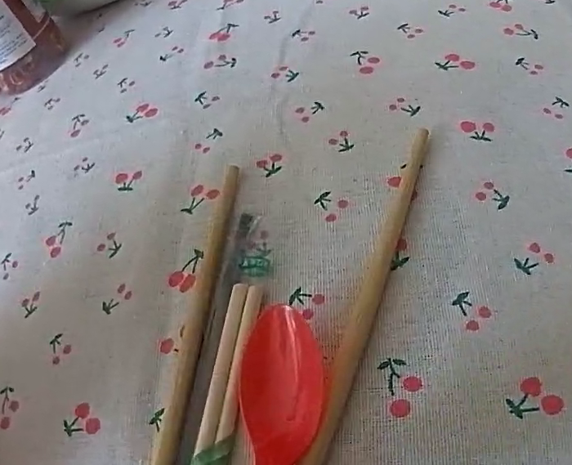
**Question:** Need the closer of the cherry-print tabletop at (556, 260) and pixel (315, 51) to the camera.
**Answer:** cherry-print tabletop at (556, 260)

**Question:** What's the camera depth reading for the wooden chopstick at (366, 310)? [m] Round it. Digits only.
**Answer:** 0.15

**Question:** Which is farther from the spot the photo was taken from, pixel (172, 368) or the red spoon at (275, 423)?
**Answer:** pixel (172, 368)

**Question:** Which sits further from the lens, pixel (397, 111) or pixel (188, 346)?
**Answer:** pixel (397, 111)

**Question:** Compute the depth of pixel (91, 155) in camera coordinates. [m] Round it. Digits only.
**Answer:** 0.24

